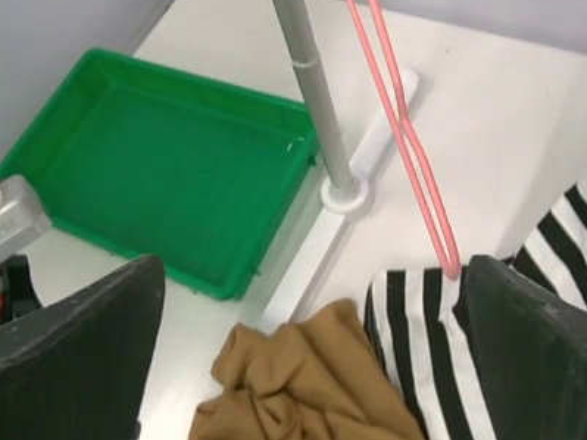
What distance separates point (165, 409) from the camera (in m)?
0.617

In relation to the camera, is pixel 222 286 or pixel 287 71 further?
pixel 287 71

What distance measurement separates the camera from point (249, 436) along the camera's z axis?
543mm

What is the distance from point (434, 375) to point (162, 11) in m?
0.715

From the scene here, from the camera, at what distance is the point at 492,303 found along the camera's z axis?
0.416ft

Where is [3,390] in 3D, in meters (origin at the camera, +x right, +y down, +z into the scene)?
(-0.037, 0.022, 0.078)

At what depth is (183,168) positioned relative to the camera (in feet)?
2.447

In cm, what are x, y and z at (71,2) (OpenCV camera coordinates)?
(-31.8, -31.2, 82.4)

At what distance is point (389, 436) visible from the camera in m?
0.513

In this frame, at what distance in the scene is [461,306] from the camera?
556mm

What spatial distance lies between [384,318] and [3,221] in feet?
1.270

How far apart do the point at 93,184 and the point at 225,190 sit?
0.186m

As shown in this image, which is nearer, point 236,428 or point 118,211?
point 236,428

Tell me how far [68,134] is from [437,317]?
21.79 inches

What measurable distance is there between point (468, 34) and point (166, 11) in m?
0.484

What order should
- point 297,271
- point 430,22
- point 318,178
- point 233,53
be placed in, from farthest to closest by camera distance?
point 233,53 → point 430,22 → point 318,178 → point 297,271

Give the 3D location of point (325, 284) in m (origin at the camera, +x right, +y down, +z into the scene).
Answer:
(0.036, 0.070, 0.636)

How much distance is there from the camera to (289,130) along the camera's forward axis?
718 mm

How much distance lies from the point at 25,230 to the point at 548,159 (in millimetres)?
547

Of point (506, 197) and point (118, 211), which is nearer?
point (506, 197)

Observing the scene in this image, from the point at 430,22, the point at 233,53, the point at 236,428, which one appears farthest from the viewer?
the point at 233,53

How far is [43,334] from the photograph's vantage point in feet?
0.306

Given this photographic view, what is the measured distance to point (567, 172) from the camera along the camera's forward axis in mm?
625
